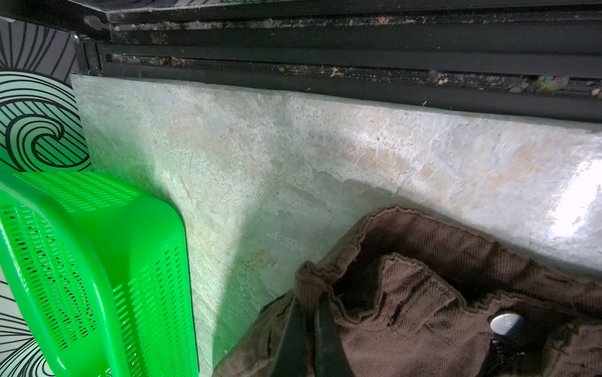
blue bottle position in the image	No blue bottle in this image
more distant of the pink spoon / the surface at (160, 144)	Not found
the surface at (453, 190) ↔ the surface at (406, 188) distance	2.6 centimetres
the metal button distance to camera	12.2 centimetres
